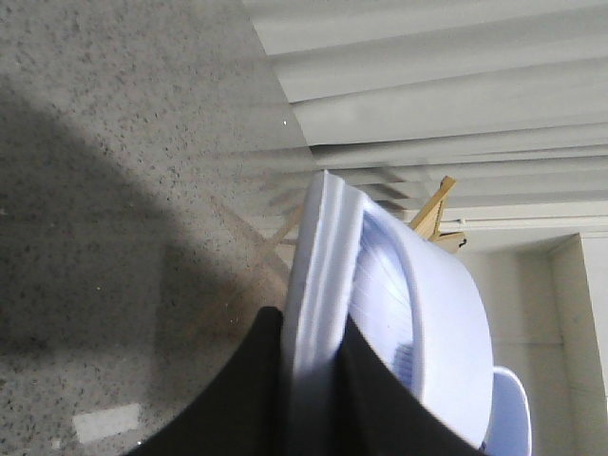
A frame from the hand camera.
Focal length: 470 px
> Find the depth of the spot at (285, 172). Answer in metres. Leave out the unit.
0.688
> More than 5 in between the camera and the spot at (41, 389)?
yep
